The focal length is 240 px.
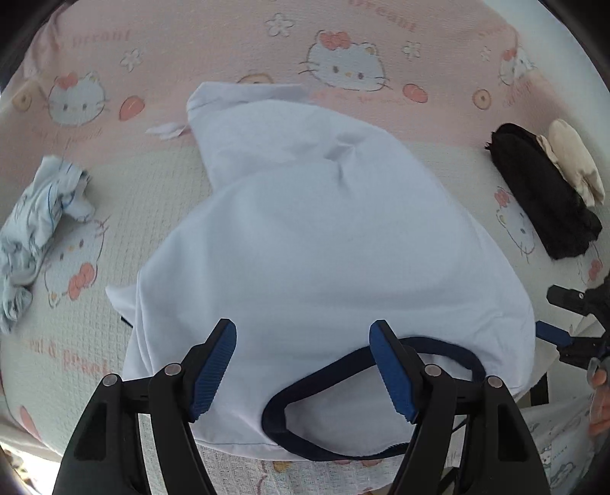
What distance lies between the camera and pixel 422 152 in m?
0.281

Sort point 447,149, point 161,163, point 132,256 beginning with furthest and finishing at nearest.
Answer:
point 447,149, point 161,163, point 132,256

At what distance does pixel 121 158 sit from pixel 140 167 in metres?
0.065

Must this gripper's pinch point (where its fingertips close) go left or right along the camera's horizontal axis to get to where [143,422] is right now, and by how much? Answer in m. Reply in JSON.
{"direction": "left", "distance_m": 0.119}

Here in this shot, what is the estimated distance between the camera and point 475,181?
0.879 feet

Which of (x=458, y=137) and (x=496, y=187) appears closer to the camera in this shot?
(x=496, y=187)

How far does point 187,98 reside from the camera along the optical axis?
0.319m

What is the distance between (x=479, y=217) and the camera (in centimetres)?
23.4

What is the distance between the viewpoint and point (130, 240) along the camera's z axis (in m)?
0.186

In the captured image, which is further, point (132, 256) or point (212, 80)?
point (212, 80)

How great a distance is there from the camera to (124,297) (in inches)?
6.30

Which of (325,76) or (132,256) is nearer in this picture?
(132,256)

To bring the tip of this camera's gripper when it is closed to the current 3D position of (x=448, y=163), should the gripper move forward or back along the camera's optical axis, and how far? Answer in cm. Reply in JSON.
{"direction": "forward", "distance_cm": 14.6}

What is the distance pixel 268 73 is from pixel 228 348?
0.442m

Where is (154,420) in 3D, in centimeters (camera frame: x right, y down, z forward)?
(-4.2, 4.5, 4.5)

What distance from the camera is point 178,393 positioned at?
62 millimetres

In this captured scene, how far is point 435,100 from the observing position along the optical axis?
0.379 m

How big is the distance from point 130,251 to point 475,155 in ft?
1.688

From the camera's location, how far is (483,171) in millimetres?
284

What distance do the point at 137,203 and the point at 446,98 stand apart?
63.3 cm

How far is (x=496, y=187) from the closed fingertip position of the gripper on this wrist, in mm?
376

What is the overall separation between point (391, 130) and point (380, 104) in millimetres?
92

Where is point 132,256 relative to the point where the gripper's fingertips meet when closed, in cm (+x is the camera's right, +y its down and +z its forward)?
(-15.8, -3.9, 4.8)

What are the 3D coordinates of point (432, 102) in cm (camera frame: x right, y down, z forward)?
(28.6, -34.9, 37.6)

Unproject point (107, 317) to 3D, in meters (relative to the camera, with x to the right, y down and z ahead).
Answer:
(-0.171, 0.050, 0.149)

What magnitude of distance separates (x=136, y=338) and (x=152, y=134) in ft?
0.997

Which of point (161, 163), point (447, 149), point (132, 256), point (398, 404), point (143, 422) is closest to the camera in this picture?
point (398, 404)
